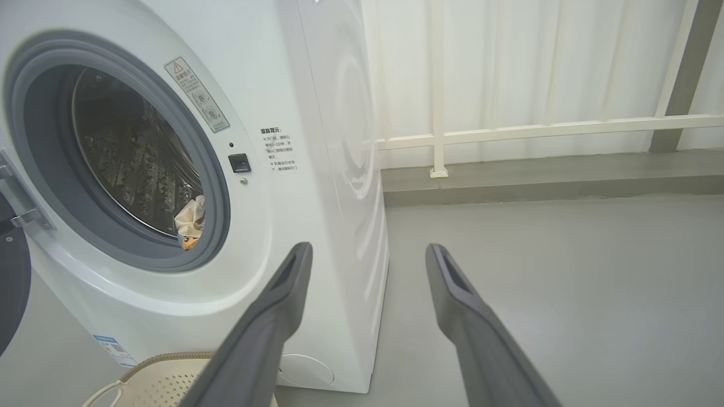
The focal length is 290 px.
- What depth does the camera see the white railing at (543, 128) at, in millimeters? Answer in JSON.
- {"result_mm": 1140}
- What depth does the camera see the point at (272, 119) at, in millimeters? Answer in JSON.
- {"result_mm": 303}
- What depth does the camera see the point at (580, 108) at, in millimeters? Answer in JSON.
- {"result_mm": 1113}
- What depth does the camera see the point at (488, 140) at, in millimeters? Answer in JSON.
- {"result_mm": 1189}
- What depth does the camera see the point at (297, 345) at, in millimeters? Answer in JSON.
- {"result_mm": 468}
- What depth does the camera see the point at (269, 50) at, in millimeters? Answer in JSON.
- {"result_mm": 274}
